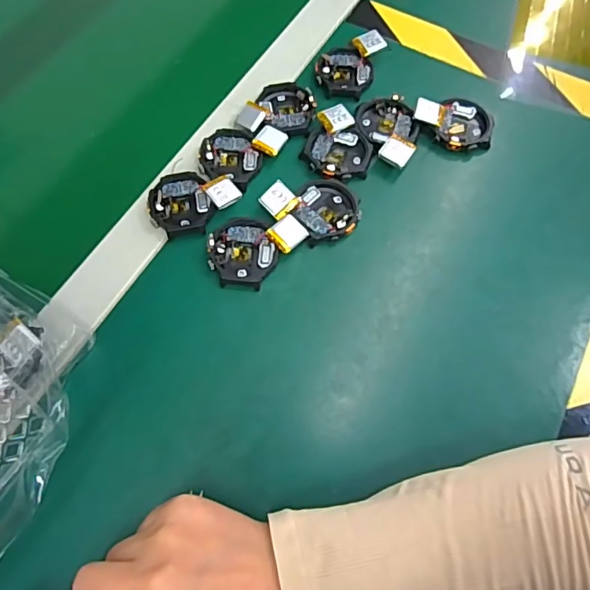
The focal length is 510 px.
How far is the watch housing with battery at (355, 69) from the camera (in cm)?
43.9
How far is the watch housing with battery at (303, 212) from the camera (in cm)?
37.3
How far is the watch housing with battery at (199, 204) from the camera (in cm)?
37.7
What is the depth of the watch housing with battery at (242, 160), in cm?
39.5
